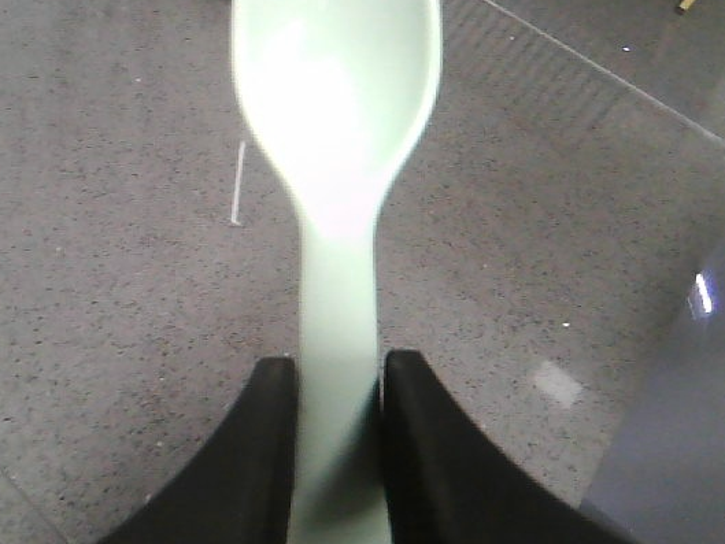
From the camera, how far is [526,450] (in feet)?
1.52

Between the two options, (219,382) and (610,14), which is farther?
(610,14)

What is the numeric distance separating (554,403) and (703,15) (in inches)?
26.09

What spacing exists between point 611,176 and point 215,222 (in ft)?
1.26

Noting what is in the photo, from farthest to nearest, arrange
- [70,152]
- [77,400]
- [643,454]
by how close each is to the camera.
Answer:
[643,454], [70,152], [77,400]

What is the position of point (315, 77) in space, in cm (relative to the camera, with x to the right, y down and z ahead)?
(-0.9, -3.8, 13.0)

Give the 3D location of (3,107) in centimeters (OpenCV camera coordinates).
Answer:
(-28.3, -13.0, 51.6)

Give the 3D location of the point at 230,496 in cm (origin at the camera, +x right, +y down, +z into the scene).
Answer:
(-1.4, 2.4, 7.4)

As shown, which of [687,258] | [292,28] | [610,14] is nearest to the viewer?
[292,28]

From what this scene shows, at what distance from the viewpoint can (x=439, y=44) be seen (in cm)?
13.4

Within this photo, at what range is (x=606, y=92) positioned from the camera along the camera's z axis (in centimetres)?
73.4

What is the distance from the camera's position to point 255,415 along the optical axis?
0.305 ft

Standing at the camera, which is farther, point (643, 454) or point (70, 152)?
point (643, 454)

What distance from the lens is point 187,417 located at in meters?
0.41

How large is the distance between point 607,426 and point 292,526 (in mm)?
433

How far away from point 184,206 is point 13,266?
125 millimetres

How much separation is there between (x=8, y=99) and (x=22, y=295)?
0.614ft

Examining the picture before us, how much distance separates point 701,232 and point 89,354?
1.757 ft

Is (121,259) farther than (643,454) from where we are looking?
No

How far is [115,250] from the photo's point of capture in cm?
46.9

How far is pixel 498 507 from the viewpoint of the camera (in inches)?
2.88

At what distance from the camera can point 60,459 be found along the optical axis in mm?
382

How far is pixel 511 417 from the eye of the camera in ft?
1.55
